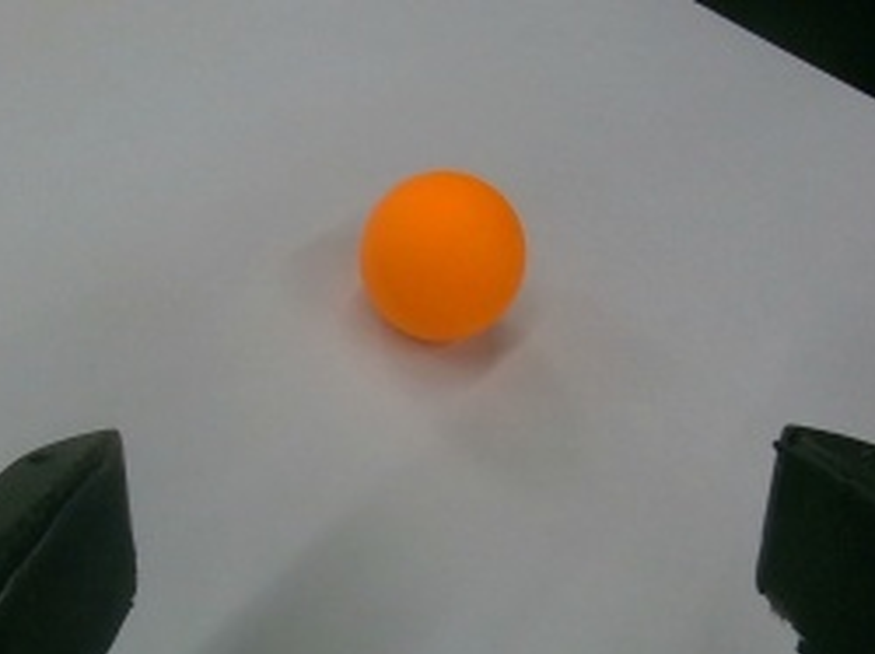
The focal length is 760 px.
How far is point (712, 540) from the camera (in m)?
0.172
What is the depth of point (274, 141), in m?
0.231
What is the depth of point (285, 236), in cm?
20.7
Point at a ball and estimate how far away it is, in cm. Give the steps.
Position in the image: (442, 257)
Edges: (418, 340), (466, 171)
Apparent size = √((466 − 418)² + (340 − 171)²) = 176 px
Physical size ≈ 4.0 cm
Distance = focal length × physical size ÷ apparent size = 760 × 4.0 ÷ 176 = 17.3 cm
